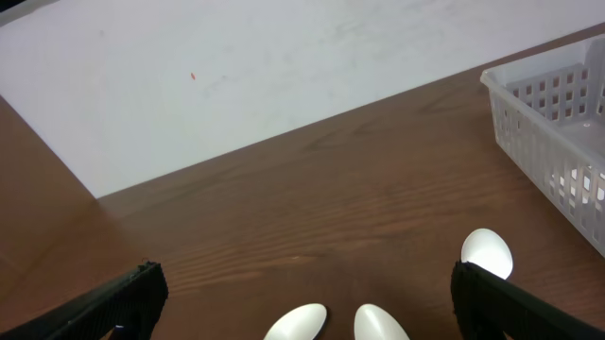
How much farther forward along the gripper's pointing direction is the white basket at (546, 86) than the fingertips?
26.7 cm.

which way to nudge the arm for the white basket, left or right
Right.

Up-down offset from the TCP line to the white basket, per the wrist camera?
0.9 cm up.

